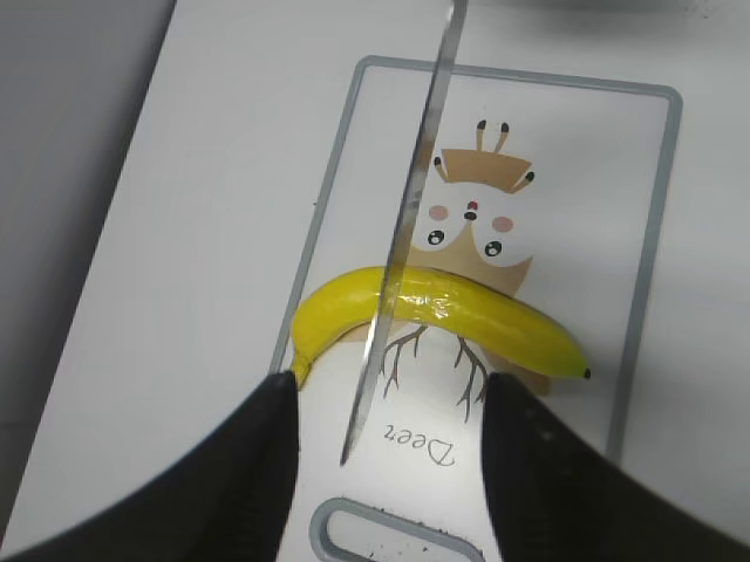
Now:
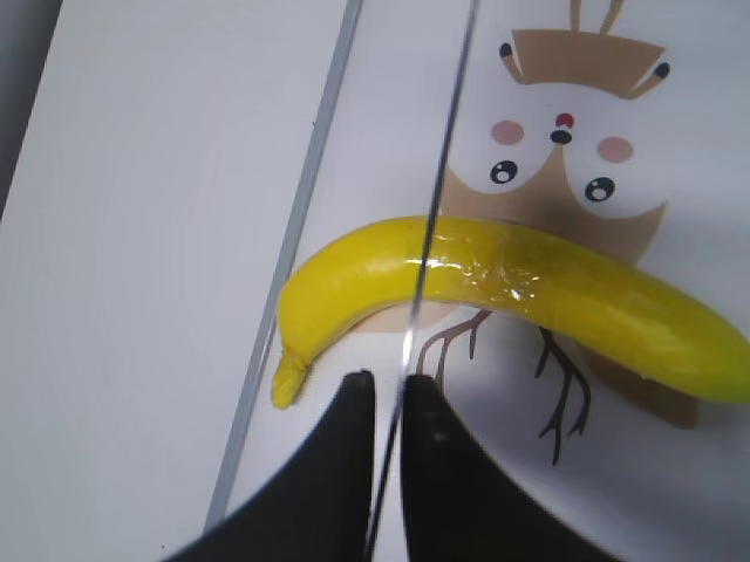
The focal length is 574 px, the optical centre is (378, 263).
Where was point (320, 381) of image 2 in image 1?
[318, 373]
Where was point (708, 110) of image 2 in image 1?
[557, 201]
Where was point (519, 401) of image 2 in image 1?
[445, 383]
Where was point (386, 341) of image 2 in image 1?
[359, 347]
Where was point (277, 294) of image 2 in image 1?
[289, 316]
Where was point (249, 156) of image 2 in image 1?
[271, 224]
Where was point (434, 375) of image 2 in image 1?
[391, 368]
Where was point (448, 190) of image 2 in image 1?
[401, 248]
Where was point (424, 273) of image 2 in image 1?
[383, 301]
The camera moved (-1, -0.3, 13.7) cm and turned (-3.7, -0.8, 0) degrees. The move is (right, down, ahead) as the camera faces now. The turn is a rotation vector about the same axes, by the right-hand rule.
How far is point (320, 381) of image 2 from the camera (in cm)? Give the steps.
Match in image 1: (318, 373)
Lens distortion: small
Corrected for the turn = (318, 373) rotated by (3.7, 0.8, 0) degrees = (327, 335)
Parallax in y = 335 − 381 = -46 px
Pixels from centre = 335 − 263 = 72 px
Depth = (focal length × move down − pixels from centre × move ahead) / parallax = (574 × (-0.3) − 72 × 13.7) / (-46) = (-172.2 − 986.4) / (-46) = -1158.6 / (-46) = 25.2 cm
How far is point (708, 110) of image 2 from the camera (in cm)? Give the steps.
Match in image 1: (557, 201)
Lens distortion: small
Corrected for the turn = (557, 201) rotated by (3.7, 0.8, 0) degrees = (568, 163)
Parallax in x = 568 − 708 = -140 px
Pixels from centre = 568 − 378 = 190 px
Depth = (focal length × move right − pixels from centre × move ahead) / parallax = (574 × (-1) − 190 × 13.7) / (-140) = (-574 − 2603) / (-140) = -3177 / (-140) = 22.7 cm
